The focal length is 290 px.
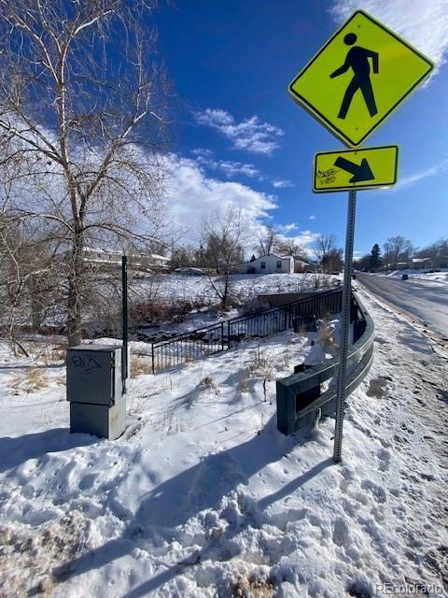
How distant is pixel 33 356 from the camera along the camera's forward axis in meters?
9.41

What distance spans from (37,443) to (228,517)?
2127mm

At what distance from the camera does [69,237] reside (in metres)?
7.75

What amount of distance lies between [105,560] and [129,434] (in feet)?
4.67

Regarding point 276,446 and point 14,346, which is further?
point 14,346

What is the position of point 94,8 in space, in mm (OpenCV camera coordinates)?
(-3033, -6799, 6812)

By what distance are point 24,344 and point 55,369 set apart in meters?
4.91

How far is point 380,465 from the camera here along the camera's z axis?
2715 millimetres

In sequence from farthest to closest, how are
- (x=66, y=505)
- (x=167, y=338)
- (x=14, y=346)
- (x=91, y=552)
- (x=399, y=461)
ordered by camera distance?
(x=167, y=338)
(x=14, y=346)
(x=399, y=461)
(x=66, y=505)
(x=91, y=552)

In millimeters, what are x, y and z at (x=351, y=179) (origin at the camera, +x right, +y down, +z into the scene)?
(992, -927, 2262)

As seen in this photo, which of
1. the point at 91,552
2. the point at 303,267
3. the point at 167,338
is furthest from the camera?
the point at 303,267

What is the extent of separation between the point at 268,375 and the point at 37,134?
7719 millimetres

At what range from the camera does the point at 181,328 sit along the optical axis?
2086 centimetres

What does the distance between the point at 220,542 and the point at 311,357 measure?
14.7ft

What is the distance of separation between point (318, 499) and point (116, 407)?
2.10m

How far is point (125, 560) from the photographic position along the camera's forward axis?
1.81 metres

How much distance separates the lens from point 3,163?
21.4 ft

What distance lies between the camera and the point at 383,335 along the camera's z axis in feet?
25.7

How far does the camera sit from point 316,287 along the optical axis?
79.7 feet

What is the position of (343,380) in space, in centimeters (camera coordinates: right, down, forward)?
(108, 74, 262)

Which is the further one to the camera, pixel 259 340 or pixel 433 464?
pixel 259 340

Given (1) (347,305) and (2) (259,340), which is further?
(2) (259,340)

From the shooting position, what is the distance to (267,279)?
120 feet
